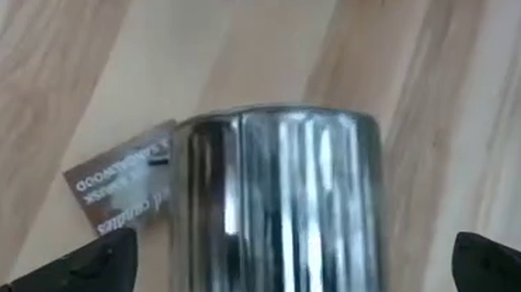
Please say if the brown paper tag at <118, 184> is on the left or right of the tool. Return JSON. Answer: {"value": "left"}
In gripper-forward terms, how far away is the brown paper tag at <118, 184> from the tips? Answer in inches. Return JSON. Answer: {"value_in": 3.3}
